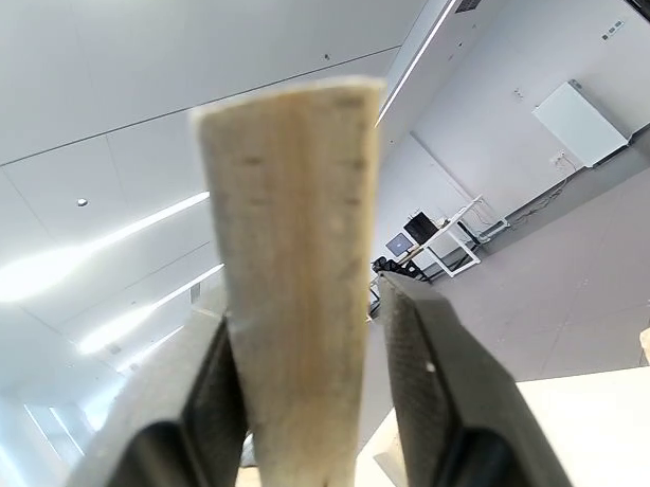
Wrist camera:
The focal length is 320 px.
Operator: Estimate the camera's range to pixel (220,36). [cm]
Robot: 196.1 centimetres
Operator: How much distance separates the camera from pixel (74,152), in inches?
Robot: 76.5 inches
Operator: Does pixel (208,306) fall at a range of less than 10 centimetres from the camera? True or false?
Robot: True
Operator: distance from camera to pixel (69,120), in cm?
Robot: 177.7 centimetres
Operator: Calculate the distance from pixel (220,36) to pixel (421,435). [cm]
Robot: 236.2 centimetres
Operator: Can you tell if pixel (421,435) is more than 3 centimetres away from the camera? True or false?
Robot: True
